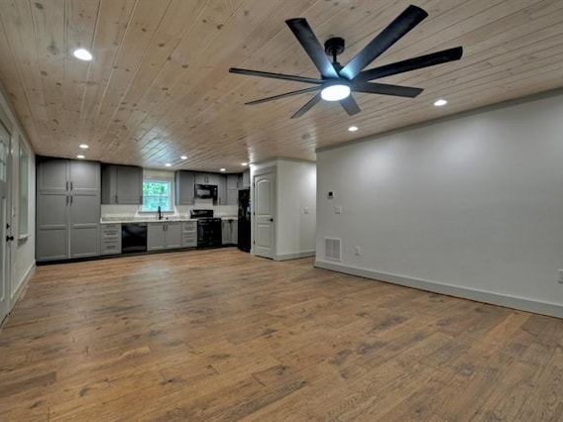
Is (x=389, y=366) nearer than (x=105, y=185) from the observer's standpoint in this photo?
Yes

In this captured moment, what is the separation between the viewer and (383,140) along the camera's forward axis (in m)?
4.70

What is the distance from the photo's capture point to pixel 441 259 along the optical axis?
403 cm

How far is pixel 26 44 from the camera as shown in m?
1.99

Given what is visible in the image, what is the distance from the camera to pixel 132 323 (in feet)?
9.27

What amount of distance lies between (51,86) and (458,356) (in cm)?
432

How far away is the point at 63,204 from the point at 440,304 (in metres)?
7.19

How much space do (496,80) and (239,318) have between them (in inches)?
136

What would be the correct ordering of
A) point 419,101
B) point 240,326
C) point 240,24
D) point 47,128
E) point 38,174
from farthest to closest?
1. point 38,174
2. point 47,128
3. point 419,101
4. point 240,326
5. point 240,24

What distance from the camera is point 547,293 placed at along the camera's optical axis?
10.6ft

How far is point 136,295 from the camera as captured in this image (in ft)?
12.3

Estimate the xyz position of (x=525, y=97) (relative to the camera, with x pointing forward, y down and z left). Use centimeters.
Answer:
(333, -126, -271)

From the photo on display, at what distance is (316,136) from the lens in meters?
4.74

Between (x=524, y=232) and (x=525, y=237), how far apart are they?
0.06 metres

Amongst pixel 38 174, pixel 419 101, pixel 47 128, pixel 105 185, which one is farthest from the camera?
pixel 105 185

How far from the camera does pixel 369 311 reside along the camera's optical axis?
10.7 feet

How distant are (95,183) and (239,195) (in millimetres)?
3507

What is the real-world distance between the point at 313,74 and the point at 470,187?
8.53 ft

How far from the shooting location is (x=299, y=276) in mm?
4882

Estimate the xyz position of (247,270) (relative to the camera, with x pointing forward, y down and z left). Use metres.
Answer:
(5.33, 1.12, 0.65)

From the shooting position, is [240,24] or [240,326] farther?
[240,326]

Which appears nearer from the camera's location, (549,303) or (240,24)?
(240,24)

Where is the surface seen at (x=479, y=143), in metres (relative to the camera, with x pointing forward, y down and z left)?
(3.69, -0.84, -2.45)
